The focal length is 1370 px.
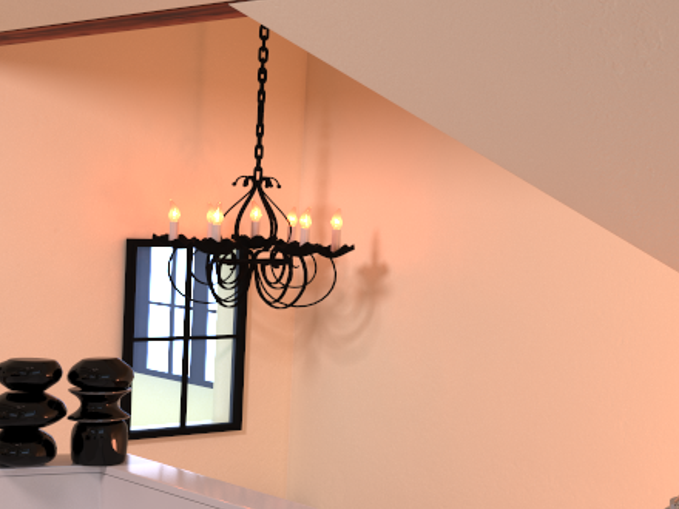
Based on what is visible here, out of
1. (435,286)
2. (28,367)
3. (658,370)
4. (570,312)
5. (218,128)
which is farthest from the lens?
(218,128)

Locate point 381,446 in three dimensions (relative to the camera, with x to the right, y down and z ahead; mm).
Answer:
(137, 620, 4407)

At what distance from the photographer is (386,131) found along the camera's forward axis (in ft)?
14.5

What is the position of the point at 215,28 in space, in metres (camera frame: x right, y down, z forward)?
(-0.39, -0.72, 4.52)

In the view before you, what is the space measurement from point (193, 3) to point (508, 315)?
156cm

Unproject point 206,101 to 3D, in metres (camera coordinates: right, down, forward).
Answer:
(-0.42, -0.49, 4.50)

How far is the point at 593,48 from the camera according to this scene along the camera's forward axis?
2.12m

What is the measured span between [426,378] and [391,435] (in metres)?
0.26

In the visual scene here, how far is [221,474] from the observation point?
4.63 m

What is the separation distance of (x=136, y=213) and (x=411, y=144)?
878mm

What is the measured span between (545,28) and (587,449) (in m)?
1.84

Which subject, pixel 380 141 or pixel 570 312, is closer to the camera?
pixel 570 312

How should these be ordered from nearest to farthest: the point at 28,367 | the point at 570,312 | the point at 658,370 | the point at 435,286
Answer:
the point at 28,367 < the point at 658,370 < the point at 570,312 < the point at 435,286

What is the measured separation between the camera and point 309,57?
4.73 m

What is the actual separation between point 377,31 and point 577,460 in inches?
67.9

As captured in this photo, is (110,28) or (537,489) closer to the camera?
(110,28)

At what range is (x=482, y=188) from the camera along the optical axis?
13.3 ft

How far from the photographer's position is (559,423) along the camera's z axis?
3.81 metres

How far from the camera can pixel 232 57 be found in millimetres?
4556

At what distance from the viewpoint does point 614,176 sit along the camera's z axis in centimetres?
227

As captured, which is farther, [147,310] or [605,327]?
[147,310]

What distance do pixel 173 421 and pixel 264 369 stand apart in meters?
0.38

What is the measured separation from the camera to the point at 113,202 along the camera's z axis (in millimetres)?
4310
